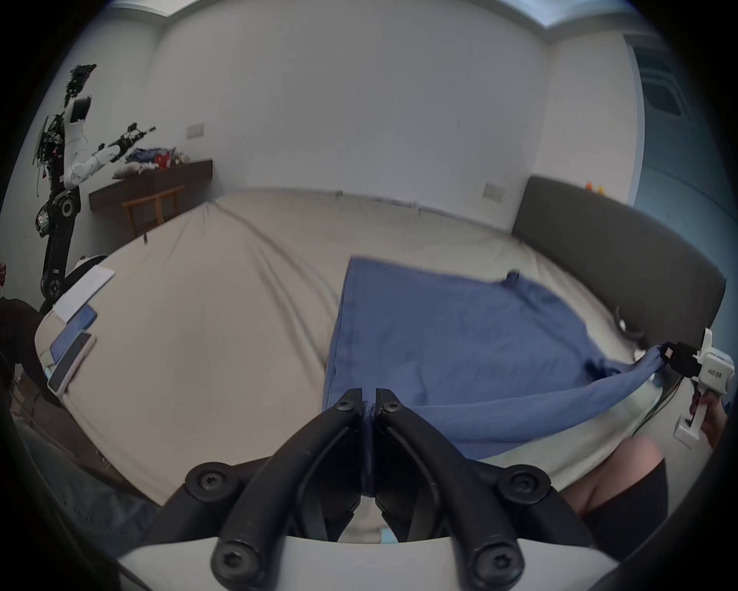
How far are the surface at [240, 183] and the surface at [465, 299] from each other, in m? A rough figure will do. 1.56
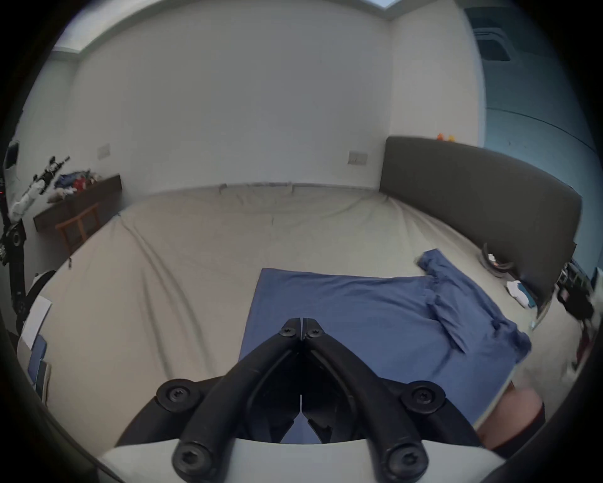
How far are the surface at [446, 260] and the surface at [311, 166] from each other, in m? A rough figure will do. 1.11
